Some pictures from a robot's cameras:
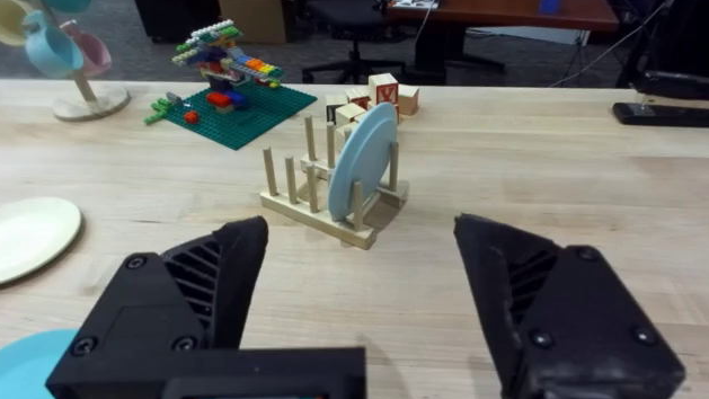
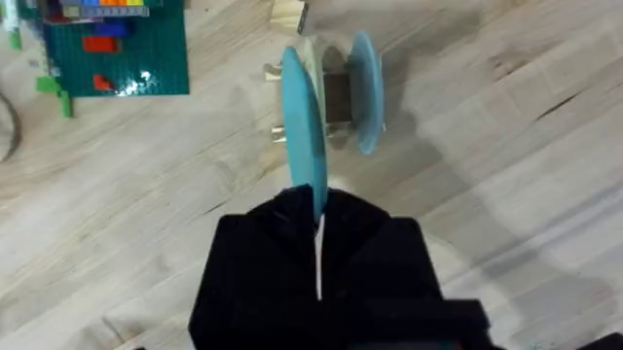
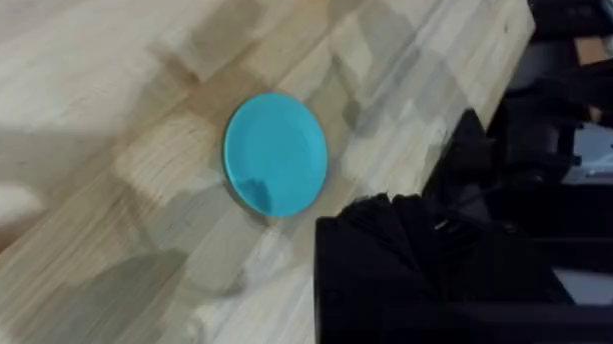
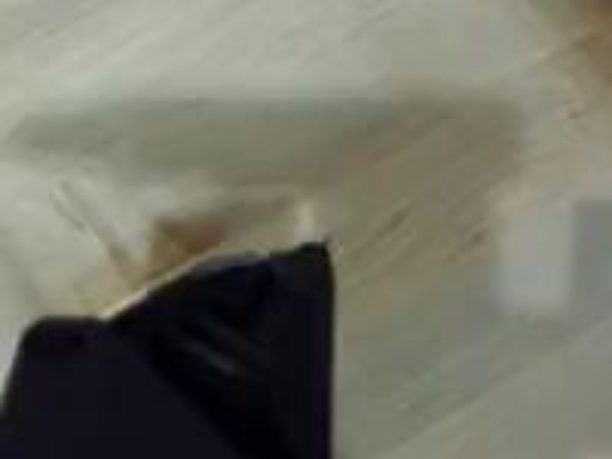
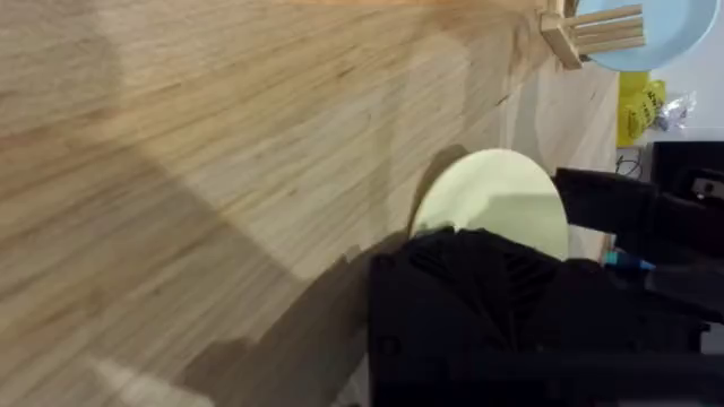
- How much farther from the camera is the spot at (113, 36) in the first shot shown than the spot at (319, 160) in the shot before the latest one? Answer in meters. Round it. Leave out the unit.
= 2.7
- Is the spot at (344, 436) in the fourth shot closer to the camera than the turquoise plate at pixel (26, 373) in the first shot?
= no
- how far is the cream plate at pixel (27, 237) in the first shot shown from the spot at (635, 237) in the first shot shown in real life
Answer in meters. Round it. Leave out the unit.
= 0.6
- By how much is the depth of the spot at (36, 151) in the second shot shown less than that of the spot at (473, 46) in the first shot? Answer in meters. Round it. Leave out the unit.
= 2.4
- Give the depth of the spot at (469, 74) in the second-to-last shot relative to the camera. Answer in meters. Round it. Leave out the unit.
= 0.4
